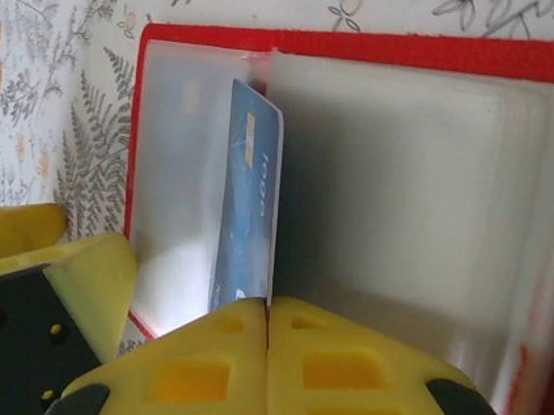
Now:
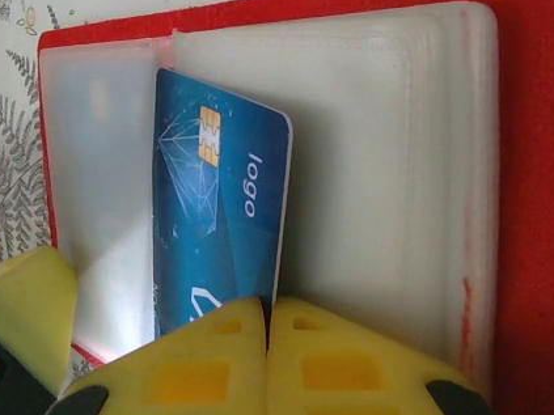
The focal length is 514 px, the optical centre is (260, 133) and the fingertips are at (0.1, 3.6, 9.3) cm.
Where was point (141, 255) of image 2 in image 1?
[204, 248]
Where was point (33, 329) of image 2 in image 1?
[94, 304]
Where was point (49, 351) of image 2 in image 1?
[105, 326]
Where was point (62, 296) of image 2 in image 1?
[123, 279]
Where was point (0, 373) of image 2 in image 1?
[63, 338]
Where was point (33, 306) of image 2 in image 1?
[97, 284]
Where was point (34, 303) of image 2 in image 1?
[98, 281]
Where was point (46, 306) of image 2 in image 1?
[109, 286]
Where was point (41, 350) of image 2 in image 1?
[99, 324]
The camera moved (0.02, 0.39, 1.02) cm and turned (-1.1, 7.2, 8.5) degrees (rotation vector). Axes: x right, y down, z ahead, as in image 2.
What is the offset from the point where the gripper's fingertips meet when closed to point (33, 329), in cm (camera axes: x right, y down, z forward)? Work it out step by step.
Match in image 1: (94, 304)
Lens distortion: small
Without the rotation = (94, 304) rotated by (1.1, -7.2, -8.5) degrees = (49, 329)
Disparity in x = 49 - 33 = 16 px
Pixels from centre = 49 - 260 = -211 px
Depth = (focal length * move right - pixels from centre * move ahead) / disparity = (514 * 0.02 - (-211) * 1.02) / 16 = (10.28 - (-215.22)) / 16 = 225.5 / 16 = 14.1 cm
Right of the camera = (x - centre x) * depth / focal length = (33 - 260) * 14.1 / 514 = -6.2 cm
Down from the camera = (y - centre y) * depth / focal length = (329 - 133) * 14.1 / 514 = 5.4 cm
From the fingertips = (right, down, depth) - fingertips = (-6.2, 5.4, 14.1) - (0.1, 3.6, 9.3) = (-6.3, 1.8, 4.8) cm
Would the fingertips close on that exact spot? no
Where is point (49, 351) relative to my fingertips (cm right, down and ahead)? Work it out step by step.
Match in image 1: (105, 326)
Lens distortion: small, but the parallax is too slight for a reliable depth
Estimated depth ≈ 13.3 cm
Right of the camera = (x - centre x) * depth / focal length = (49 - 260) * 13.3 / 514 = -5.5 cm
Down from the camera = (y - centre y) * depth / focal length = (351 - 133) * 13.3 / 514 = 5.6 cm
From the fingertips = (right, down, depth) - fingertips = (-5.5, 5.6, 13.3) - (0.1, 3.6, 9.3) = (-5.6, 2.0, 4.0) cm
Would the fingertips close on that exact spot? no
